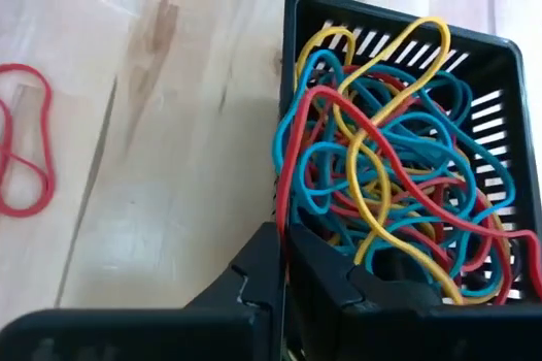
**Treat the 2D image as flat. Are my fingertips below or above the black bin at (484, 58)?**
Below.

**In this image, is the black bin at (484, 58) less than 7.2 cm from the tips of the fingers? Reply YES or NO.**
NO.

